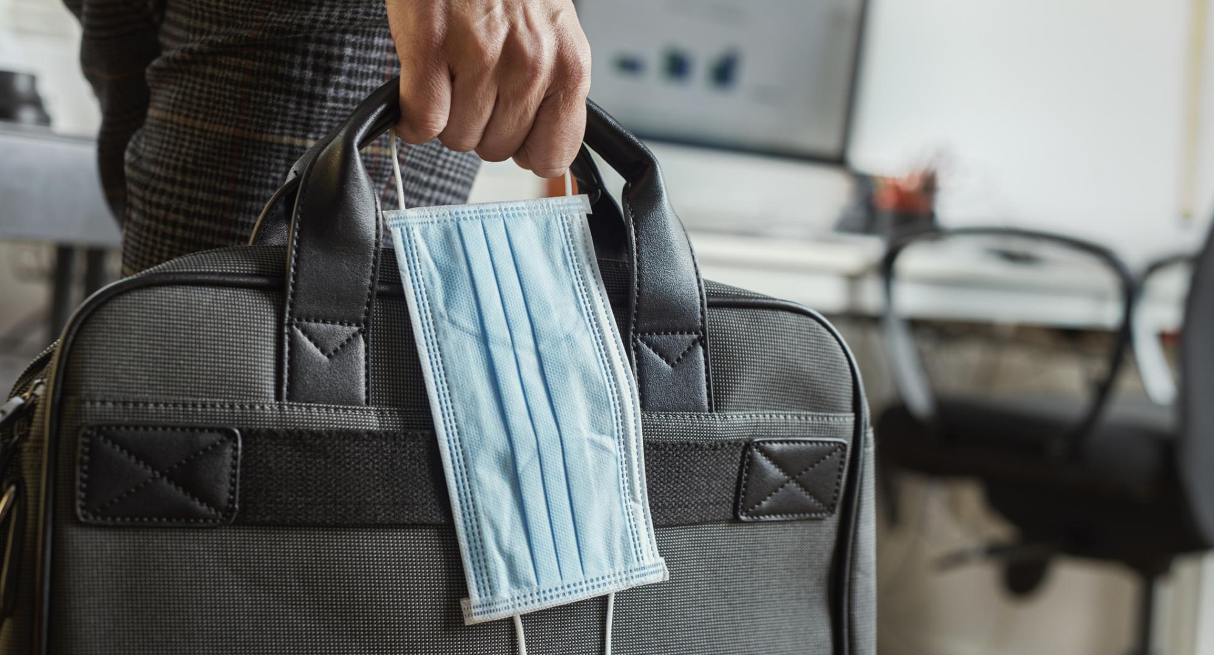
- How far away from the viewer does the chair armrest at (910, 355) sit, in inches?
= 48.0
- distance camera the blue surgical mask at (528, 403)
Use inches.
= 19.6
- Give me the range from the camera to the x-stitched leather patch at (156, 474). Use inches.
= 17.4
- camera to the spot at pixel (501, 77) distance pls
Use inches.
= 19.4
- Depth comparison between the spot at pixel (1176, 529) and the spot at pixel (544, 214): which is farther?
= spot at pixel (1176, 529)
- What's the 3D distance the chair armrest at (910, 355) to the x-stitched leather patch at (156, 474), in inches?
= 36.3
